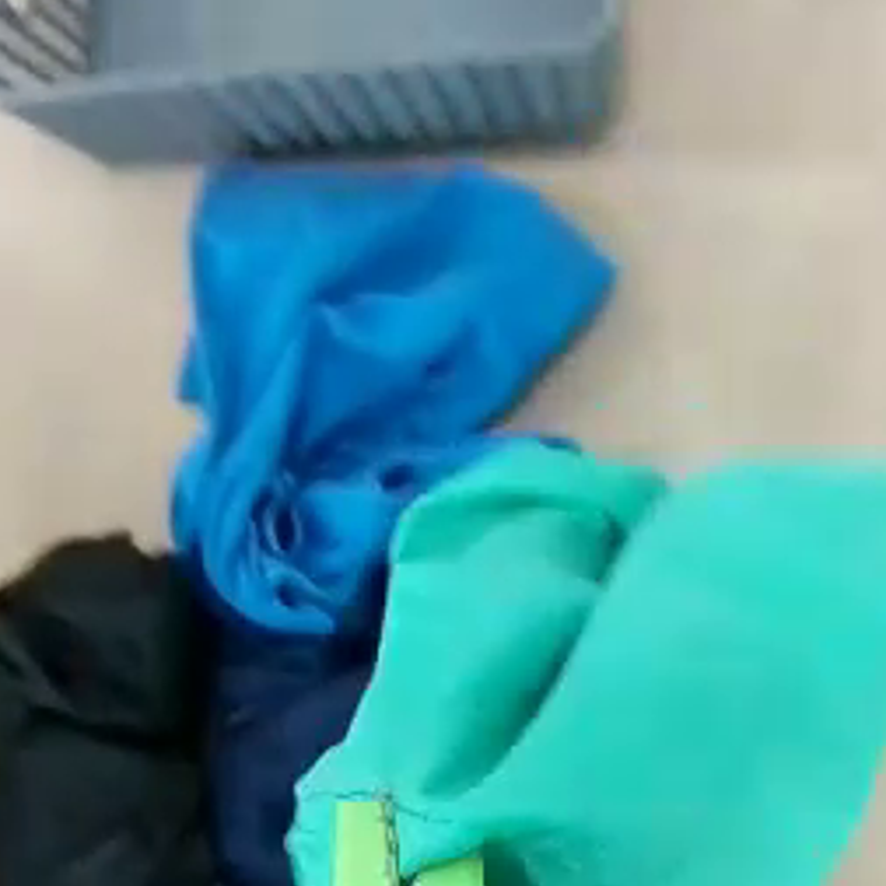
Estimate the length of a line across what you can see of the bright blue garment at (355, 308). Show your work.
True size: about 21.5 cm
Opposite edges: (179, 546), (459, 169)
Size in the image = sqrt((459 - 179)^2 + (546 - 169)^2) = 470 px
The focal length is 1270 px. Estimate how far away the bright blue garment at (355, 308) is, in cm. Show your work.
Depth = focal length * true size / size in the image = 1270 * 21.5 / 470 = 58.1 cm
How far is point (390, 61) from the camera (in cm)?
48.8
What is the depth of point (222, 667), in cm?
53.9
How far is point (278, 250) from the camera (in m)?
0.551
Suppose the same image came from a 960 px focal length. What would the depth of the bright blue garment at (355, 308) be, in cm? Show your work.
Depth = focal length * true size / size in the image = 960 * 21.5 / 470 = 43.9 cm
